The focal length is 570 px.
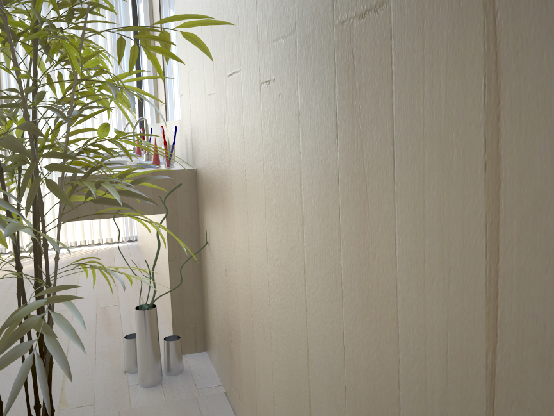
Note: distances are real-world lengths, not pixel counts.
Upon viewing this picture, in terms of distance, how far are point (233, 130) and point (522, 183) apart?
1.17 meters

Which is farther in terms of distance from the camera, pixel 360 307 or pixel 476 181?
pixel 360 307

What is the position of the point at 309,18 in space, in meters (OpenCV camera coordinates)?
(0.06, -0.33, 0.98)

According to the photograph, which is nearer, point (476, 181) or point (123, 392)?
point (476, 181)

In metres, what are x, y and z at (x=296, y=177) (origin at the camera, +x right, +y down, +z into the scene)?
(0.04, -0.06, 1.12)

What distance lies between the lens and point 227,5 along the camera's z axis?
61.8 inches

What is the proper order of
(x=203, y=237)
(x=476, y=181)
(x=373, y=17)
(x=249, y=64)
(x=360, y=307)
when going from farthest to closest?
(x=203, y=237) > (x=249, y=64) > (x=360, y=307) > (x=373, y=17) > (x=476, y=181)

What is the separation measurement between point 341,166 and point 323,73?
0.17m

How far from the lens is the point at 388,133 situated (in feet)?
2.45

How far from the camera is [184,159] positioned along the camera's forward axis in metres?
2.62

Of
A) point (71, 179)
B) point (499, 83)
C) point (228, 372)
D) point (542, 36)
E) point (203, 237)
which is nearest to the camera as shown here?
point (542, 36)

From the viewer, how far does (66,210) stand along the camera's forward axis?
2.19 m

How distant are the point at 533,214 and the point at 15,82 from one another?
14.9 ft

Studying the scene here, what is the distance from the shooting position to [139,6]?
447 centimetres

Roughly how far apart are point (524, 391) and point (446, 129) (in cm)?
27

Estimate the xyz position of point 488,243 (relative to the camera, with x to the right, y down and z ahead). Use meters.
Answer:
(0.21, 0.04, 0.57)

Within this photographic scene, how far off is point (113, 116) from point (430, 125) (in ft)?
14.0

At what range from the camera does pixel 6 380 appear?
2228 millimetres

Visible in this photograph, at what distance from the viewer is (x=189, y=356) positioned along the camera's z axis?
2.39 metres

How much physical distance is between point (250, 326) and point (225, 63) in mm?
759

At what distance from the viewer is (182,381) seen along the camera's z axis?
2.15 meters

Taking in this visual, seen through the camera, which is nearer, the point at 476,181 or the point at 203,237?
the point at 476,181

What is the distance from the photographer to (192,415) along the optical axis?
6.26 feet
